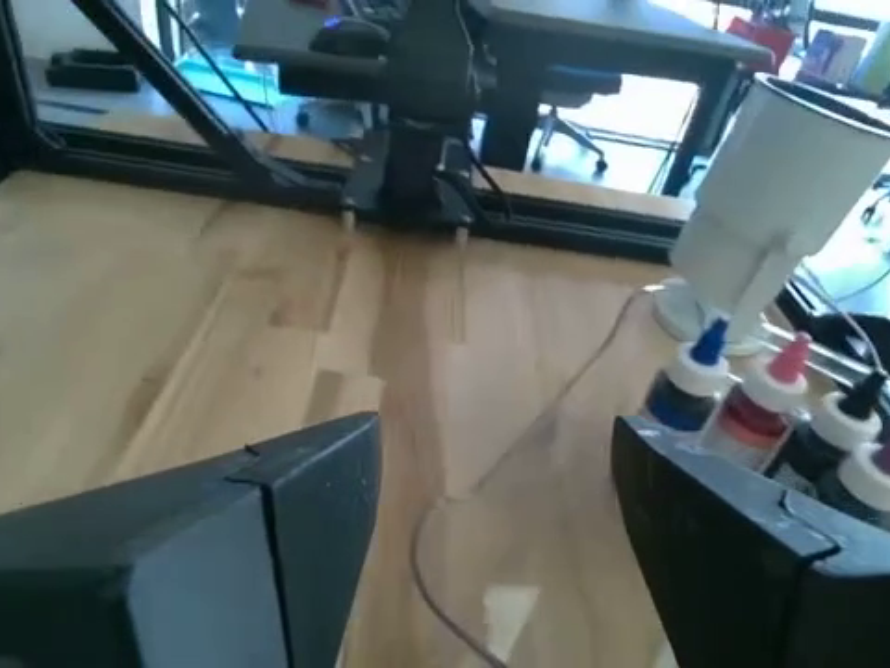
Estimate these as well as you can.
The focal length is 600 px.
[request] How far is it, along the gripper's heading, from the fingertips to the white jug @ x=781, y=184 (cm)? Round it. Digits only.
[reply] 32
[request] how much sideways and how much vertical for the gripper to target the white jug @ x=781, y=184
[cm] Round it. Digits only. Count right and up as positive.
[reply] +21, +1
